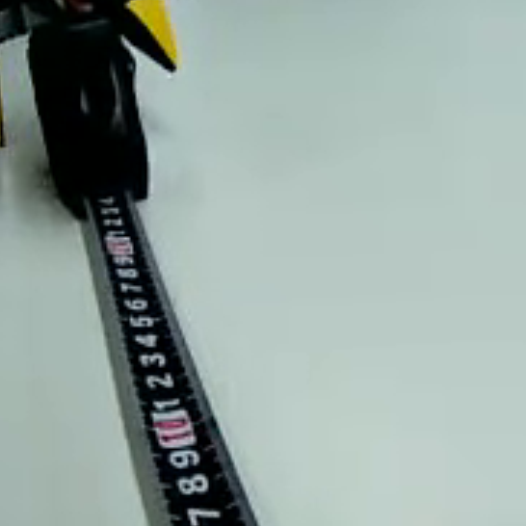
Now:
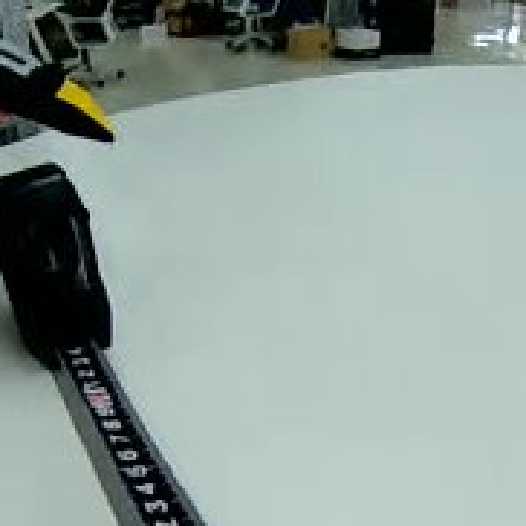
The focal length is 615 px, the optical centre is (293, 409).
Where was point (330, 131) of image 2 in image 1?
[424, 14]
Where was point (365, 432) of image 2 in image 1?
[408, 305]
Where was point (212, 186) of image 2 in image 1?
[287, 54]
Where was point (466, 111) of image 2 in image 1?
out of view
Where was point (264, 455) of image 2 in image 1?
[289, 318]
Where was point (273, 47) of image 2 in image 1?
out of view
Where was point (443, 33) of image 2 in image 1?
out of view
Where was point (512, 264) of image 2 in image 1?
out of view
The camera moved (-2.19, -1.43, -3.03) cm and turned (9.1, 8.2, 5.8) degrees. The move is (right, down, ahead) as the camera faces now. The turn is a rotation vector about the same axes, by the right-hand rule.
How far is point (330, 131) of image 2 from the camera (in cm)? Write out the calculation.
In image 1: (424, 14)
Lens distortion: too large to triangulate
Estimated depth ≈ 55.3 cm
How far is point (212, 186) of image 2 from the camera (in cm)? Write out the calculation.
In image 1: (287, 54)
Lens distortion: too large to triangulate
Estimated depth ≈ 44.7 cm
